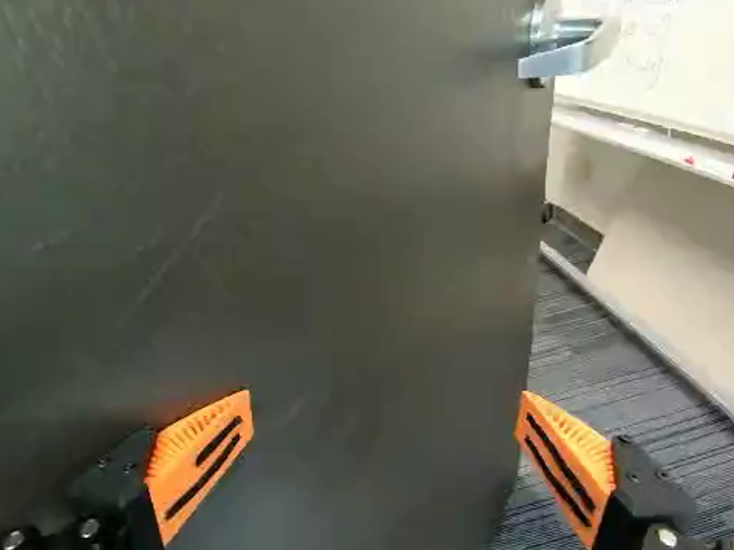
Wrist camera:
Question: Of point (595, 285) and point (669, 232), which sits deeper in the scene?
Answer: Point (595, 285)

Question: From the camera, how far is point (710, 342) in cm?
Answer: 101.6 cm

Question: Estimate depth: point (566, 331). (in cm)
Answer: 136.1 cm

Question: Given 30 cm, is point (595, 461) nearer the camera than that? Return a boolean.
Answer: True

Question: How far away from the viewer does point (184, 507) sit in cm?
Answer: 12.9 cm

Question: depth of point (714, 169)
(in cm)
Answer: 79.1 cm

Question: Give the 3D distance separating point (710, 342) and point (184, 507). (in cm)
Answer: 137.7 cm

